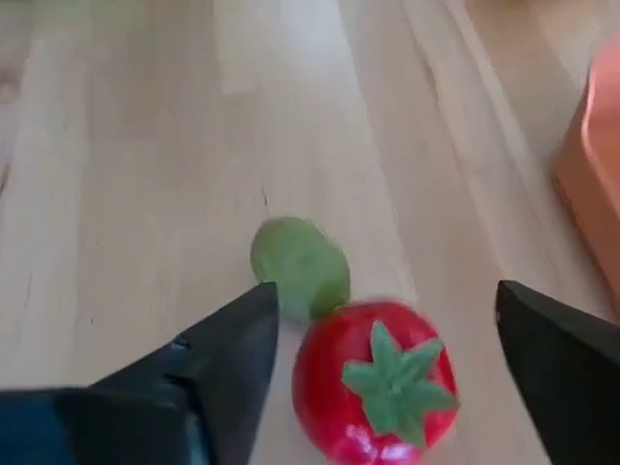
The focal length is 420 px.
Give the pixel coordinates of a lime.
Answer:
(304, 266)

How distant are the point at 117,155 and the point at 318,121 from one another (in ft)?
0.43

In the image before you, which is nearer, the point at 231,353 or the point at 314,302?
the point at 231,353

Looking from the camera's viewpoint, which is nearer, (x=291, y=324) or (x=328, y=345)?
(x=328, y=345)

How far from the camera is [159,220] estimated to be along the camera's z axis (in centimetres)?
26.4

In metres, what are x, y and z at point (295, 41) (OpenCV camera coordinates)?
(-0.010, -0.140, 0.311)

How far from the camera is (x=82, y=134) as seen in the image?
0.30 m

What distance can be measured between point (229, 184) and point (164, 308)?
0.08 metres

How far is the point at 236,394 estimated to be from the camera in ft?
0.26

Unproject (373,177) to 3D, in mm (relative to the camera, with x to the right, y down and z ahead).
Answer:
(39, -34, 259)

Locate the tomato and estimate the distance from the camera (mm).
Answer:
(375,379), 152 mm

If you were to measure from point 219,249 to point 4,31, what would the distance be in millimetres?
264

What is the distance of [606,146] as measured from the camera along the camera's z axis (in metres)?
0.24

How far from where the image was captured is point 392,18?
310mm

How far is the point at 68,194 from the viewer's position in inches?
10.96

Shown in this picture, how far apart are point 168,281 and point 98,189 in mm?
82

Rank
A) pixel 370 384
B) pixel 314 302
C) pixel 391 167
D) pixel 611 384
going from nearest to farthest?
pixel 611 384
pixel 370 384
pixel 314 302
pixel 391 167

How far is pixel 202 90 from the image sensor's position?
301 mm

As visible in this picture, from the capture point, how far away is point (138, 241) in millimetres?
260
